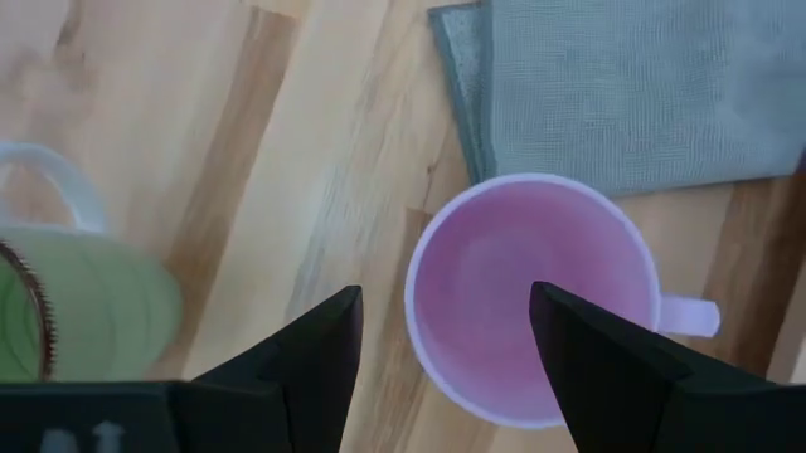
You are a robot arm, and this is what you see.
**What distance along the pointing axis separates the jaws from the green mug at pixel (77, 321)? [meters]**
0.019m

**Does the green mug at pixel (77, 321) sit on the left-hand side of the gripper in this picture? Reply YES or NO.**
YES

